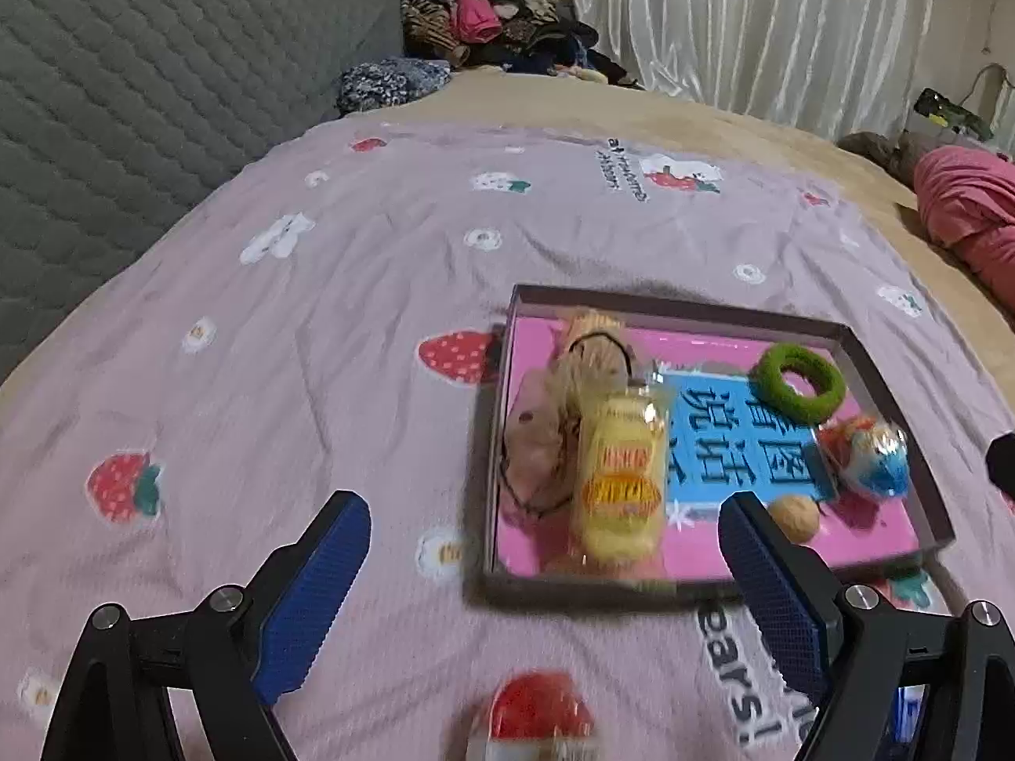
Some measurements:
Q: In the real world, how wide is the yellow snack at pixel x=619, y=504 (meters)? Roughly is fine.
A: Roughly 0.04 meters
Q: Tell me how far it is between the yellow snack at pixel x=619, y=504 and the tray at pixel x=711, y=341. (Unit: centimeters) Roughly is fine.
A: Roughly 22 centimeters
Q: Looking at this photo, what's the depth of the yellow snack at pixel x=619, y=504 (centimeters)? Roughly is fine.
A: Roughly 21 centimeters
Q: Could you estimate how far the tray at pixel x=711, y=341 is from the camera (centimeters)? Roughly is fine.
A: Roughly 39 centimeters
